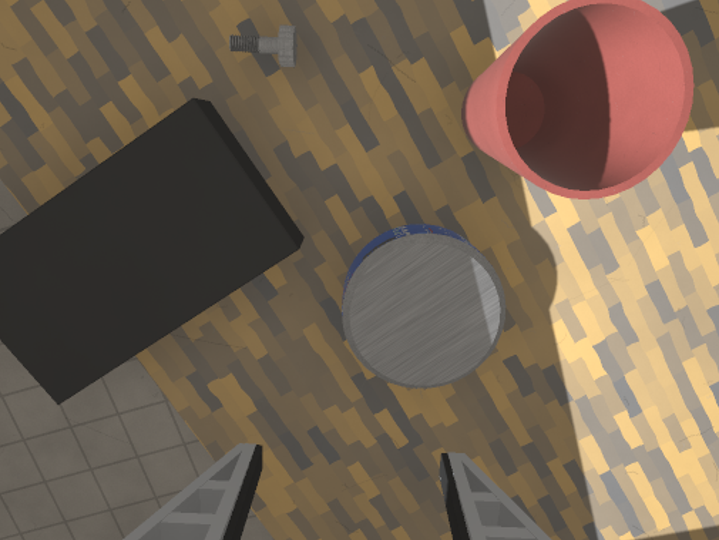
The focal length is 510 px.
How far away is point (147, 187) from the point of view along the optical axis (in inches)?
9.64

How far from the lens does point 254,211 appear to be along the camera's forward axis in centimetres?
24.9

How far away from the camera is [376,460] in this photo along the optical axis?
32.2cm

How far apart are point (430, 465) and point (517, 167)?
219 mm

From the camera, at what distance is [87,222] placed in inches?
9.81

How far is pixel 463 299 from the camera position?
0.26 metres

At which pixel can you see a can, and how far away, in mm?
[422, 307], 258 mm

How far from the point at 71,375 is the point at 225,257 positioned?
0.11 metres

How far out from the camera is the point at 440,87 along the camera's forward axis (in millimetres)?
263

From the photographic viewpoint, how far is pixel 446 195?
0.28 meters

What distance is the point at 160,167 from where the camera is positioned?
0.795ft

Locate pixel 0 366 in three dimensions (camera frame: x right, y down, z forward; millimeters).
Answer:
(-212, 57, 303)

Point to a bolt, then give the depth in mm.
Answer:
(269, 44), 244 mm

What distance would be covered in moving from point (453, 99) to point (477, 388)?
0.17 metres

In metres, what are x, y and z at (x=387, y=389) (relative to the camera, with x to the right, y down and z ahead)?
(0.017, 0.072, 0.309)

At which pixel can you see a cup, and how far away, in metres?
(585, 97), 0.223 metres

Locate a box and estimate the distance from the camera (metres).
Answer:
[128, 251], 0.253 metres
